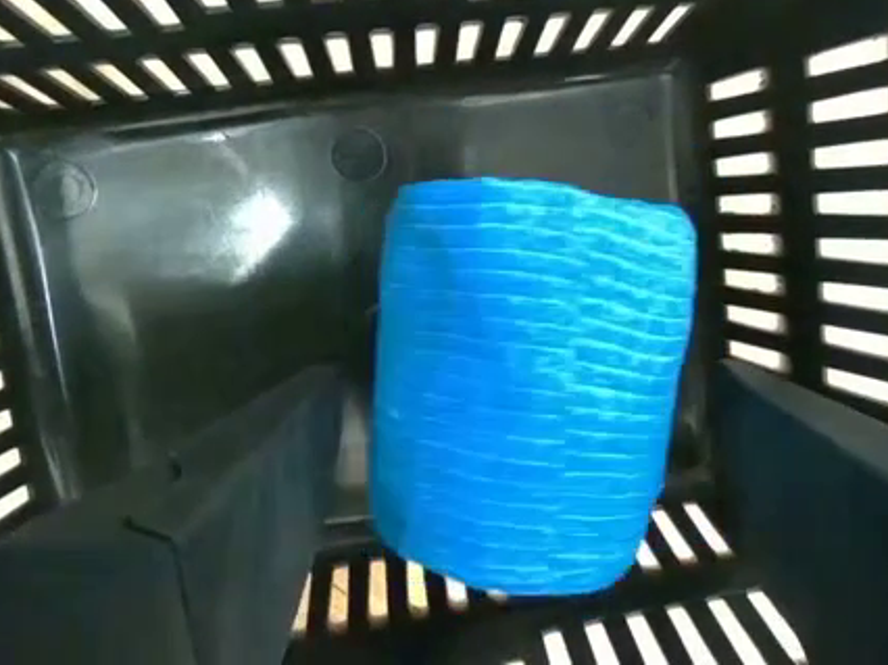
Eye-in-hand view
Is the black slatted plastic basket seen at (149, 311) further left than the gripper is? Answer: yes
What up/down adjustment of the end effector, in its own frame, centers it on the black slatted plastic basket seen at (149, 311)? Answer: up 0.3 inches
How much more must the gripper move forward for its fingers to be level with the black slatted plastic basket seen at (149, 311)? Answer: approx. 0.8 inches
